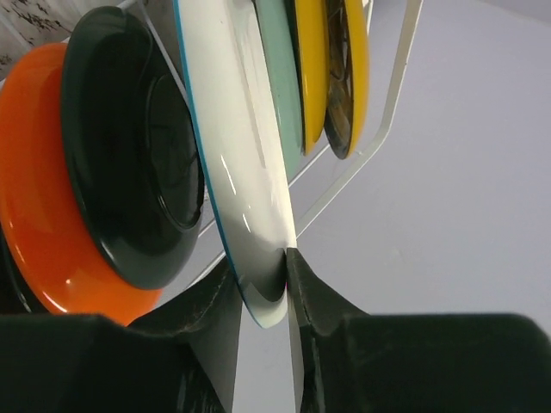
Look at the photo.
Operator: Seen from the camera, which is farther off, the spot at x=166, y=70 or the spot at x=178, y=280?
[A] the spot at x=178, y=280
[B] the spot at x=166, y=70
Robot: [A] the spot at x=178, y=280
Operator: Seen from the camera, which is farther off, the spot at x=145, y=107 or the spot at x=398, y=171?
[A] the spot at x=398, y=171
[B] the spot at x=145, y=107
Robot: [A] the spot at x=398, y=171
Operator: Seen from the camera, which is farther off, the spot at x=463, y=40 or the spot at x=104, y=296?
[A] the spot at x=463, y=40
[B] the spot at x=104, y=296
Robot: [A] the spot at x=463, y=40
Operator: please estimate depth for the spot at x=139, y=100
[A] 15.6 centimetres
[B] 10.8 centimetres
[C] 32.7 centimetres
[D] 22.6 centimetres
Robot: [A] 15.6 centimetres
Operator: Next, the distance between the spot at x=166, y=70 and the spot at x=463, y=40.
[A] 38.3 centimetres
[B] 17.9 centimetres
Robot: [A] 38.3 centimetres
